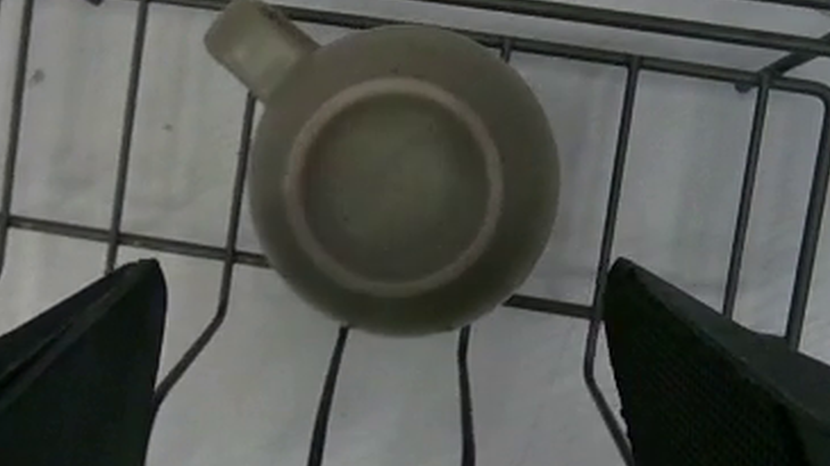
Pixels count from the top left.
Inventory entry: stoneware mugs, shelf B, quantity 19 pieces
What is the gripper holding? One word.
Nothing
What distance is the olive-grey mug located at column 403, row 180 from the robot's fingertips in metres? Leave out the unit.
0.019
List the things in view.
Mug, wire rack, gripper fingers, pale surface
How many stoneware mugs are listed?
19 pieces
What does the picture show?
An upside-down olive-grey mug sits on a metal wire rack over a pale surface, with two dark gripper fingers at the lower corners.
